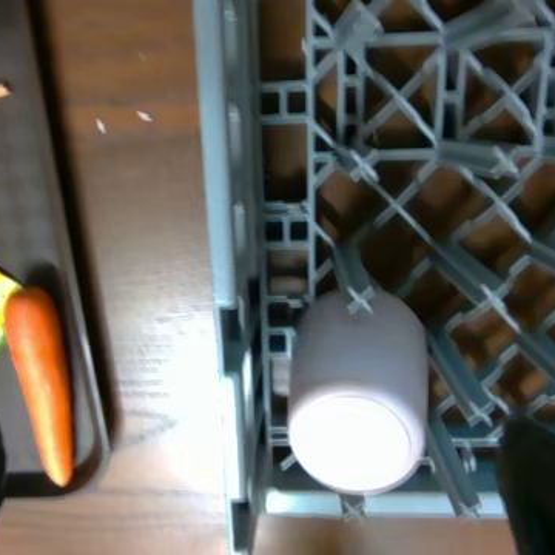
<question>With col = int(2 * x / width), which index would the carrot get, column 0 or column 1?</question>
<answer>Column 0.</answer>
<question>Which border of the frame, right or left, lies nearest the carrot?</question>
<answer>Left.</answer>
